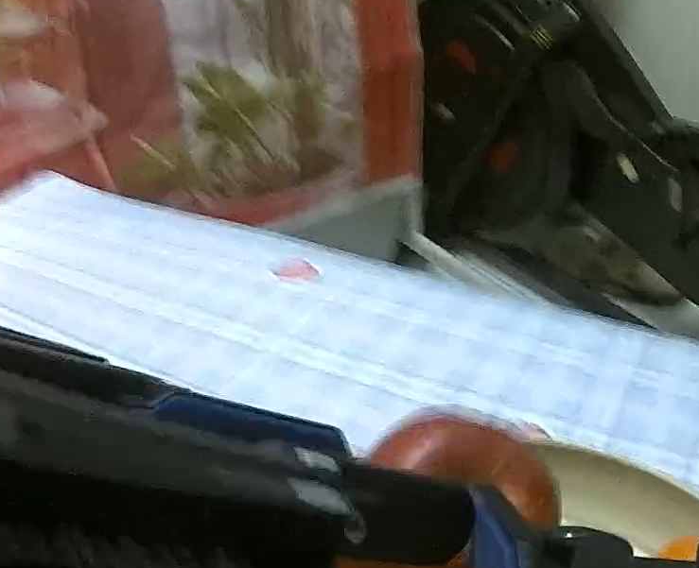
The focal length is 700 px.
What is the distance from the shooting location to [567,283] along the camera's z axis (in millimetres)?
1226

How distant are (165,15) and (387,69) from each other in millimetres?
371

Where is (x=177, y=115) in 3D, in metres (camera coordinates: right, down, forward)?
(-0.240, -0.237, 0.954)

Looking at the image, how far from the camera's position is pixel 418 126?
117.4 centimetres

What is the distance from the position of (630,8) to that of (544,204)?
42.1cm

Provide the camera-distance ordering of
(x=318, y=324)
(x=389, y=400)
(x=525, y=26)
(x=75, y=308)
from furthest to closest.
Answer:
(x=525, y=26), (x=75, y=308), (x=318, y=324), (x=389, y=400)

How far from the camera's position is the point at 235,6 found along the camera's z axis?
0.926 m

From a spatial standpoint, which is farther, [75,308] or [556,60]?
[556,60]

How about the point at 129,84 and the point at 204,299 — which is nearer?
the point at 204,299

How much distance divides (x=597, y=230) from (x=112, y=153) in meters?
0.829

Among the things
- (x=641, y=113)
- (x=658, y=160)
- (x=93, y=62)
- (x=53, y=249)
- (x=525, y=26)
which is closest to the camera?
(x=53, y=249)

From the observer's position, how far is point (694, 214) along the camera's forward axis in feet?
2.830

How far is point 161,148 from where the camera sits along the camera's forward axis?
0.963 m

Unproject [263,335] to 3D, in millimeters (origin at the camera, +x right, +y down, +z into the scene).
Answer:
(-43, 25, 348)

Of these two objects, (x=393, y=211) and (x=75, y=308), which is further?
(x=393, y=211)

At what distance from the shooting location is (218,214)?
1.051m

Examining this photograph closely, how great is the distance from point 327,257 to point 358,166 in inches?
29.21

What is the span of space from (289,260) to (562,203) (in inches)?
31.49

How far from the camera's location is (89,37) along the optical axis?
0.842 metres

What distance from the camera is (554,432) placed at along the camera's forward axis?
272mm

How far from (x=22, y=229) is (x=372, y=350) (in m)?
0.311

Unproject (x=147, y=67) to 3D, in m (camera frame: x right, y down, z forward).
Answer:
(-0.273, -0.296, 0.904)

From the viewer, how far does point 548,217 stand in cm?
115.2
